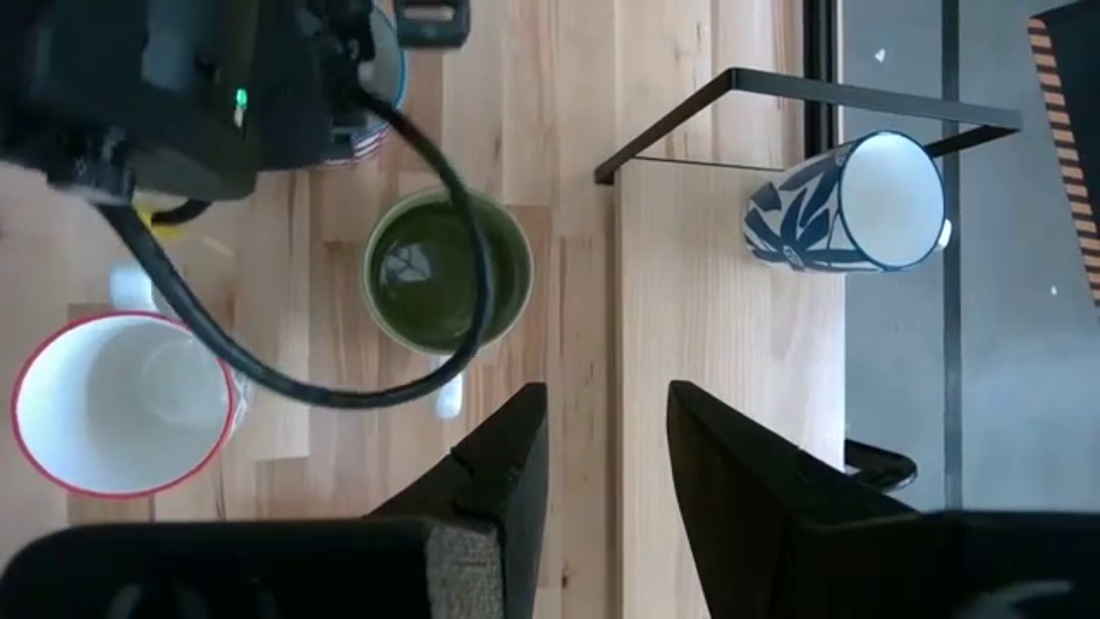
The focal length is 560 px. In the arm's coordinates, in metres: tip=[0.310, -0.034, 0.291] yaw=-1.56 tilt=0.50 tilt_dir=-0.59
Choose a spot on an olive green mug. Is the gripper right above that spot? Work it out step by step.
Olive green mug: at (418, 257)
Where the gripper would land: (450, 355)
Offset right in the image ≈ -0.023 m
Offset up in the image ≈ 0.068 m
Image right, in the arm's axes = (cos(yaw), sin(yaw)) = (cos(-1.56), sin(-1.56)) = (0.011, -1.000)
Image up, in the arm's axes = (-sin(yaw), cos(yaw)) = (1.000, 0.011)
Move = offset right × image right + offset up × image up = -0.023 × (0.011, -1.000) + 0.068 × (1.000, 0.011) = (0.068, 0.024) m
Target = tip + move = (0.310, -0.034) + (0.068, 0.024) = (0.378, -0.010) m
Length of the move = √(0.068² + 0.024²) = 0.072 m
Lined up (within 0.02 m)? 0.072 ≥ 0.02, so no
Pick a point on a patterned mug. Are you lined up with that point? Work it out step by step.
Patterned mug: at (849, 214)
Where the gripper would land: (450, 355)
Offset right in the image ≈ 0.209 m
Offset up in the image ≈ 0.085 m
Image right, in the arm's axes = (cos(yaw), sin(yaw)) = (cos(-1.56), sin(-1.56)) = (0.011, -1.000)
Image up, in the arm's axes = (-sin(yaw), cos(yaw)) = (1.000, 0.011)
Move = offset right × image right + offset up × image up = 0.209 × (0.011, -1.000) + 0.085 × (1.000, 0.011) = (0.087, -0.208) m
Target = tip + move = (0.310, -0.034) + (0.087, -0.208) = (0.397, -0.242) m
Length of the move = √(0.087² + (-0.208)²) = 0.225 m
Lined up (within 0.02 m)? 0.225 ≥ 0.02, so no
